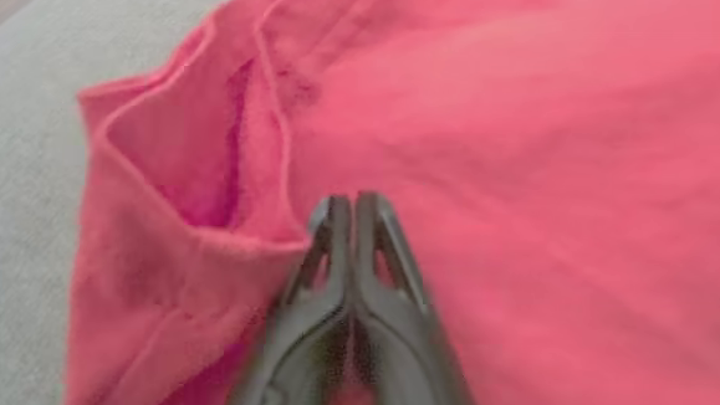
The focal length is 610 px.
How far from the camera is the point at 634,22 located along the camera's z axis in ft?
0.375

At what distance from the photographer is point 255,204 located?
0.364 feet

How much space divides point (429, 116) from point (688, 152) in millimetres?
43

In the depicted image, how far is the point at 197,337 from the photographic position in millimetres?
95

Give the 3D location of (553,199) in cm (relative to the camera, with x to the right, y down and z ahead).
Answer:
(3.1, -0.1, 10.0)

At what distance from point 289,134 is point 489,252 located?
0.044 m

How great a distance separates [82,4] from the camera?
0.358m

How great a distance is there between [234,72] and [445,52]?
43 millimetres

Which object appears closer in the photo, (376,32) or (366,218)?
(366,218)

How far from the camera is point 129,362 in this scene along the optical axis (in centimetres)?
9.4

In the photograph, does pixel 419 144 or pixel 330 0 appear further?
pixel 330 0

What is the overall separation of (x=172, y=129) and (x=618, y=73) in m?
0.080

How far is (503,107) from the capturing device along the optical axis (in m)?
0.110

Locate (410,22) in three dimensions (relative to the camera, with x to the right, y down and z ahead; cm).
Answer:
(1.1, -4.0, 13.4)

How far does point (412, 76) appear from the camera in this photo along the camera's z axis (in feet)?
0.397

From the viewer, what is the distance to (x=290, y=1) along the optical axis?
0.132 meters

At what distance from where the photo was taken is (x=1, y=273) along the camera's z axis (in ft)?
0.748

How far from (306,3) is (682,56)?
0.075m

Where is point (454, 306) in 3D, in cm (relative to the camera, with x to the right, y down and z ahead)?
(1.5, 1.6, 9.8)

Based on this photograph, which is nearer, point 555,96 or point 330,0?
point 555,96

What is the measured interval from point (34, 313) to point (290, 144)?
0.472 feet
